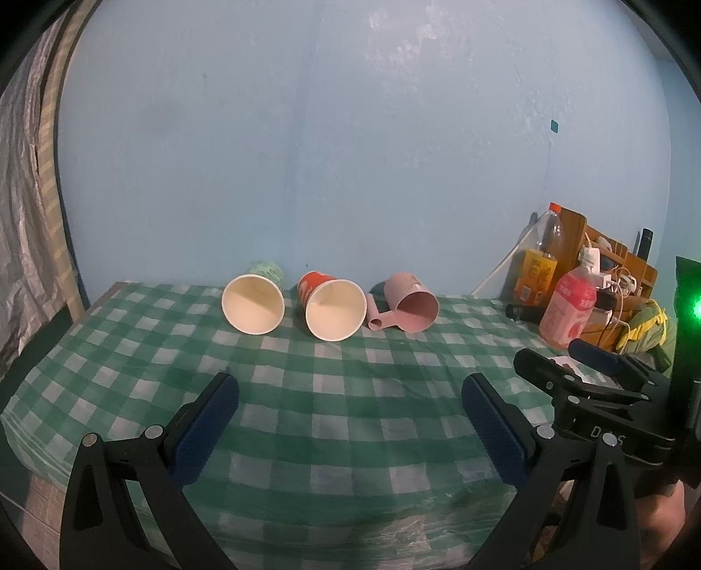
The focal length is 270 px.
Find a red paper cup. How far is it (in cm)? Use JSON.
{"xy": [334, 303], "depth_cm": 40.0}
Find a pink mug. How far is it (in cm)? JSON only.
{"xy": [415, 307], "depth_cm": 45.6}
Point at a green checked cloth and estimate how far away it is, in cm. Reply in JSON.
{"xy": [349, 457], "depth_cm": 21.5}
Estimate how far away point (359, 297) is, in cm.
37.5
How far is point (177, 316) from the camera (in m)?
0.358
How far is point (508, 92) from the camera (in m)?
0.374
